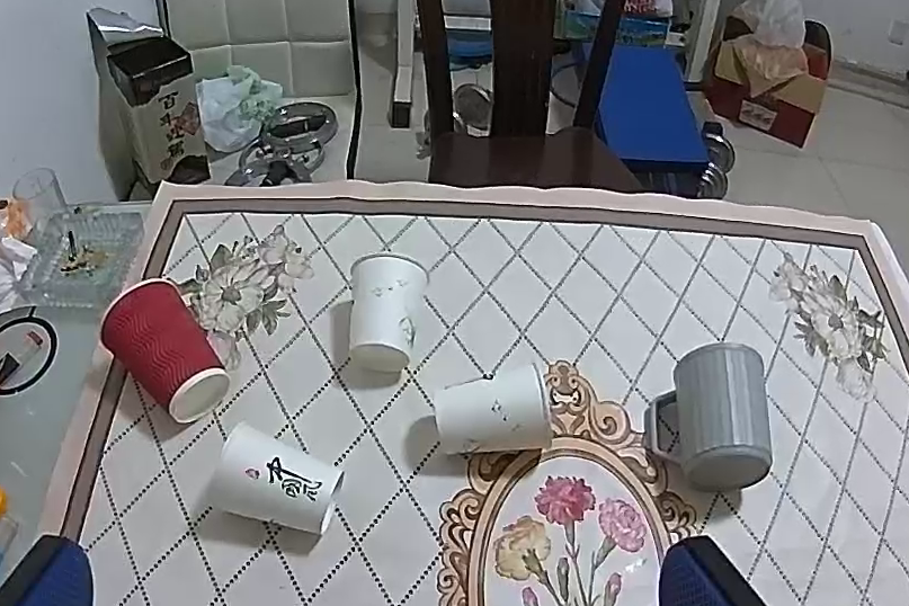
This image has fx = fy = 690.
[request] Not the length, the width: how wide is the plain white paper cup seen at (268, 481) (millimetres)? Answer in JSON.
[reply] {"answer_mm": 61}
[request] Not the length, the width: how wide is the red ribbed paper cup seen at (150, 333) (millimetres)? Answer in JSON.
[reply] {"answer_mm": 74}
[request] depth from camera for the grey mug seen at (719, 380)
(in millimetres) Answer in JSON.
[reply] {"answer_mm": 508}
[request] What's the depth of the plain white paper cup seen at (268, 481) in this frame (millimetres)? Answer in JSON.
[reply] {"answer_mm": 498}
